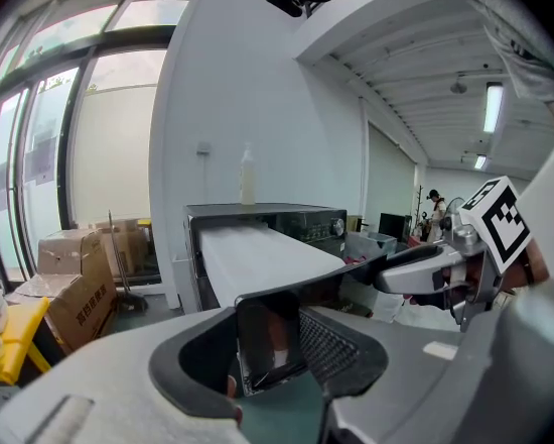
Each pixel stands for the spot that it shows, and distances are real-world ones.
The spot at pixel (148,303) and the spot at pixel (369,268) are 1583 mm apart.
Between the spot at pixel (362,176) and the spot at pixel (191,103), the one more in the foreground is the spot at pixel (191,103).
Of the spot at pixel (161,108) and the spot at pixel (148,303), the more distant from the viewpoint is the spot at pixel (148,303).
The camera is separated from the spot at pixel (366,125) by 1825 mm.
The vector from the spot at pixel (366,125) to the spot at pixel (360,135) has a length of 243 mm.
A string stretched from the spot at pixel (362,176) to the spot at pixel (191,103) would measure 2055 mm.
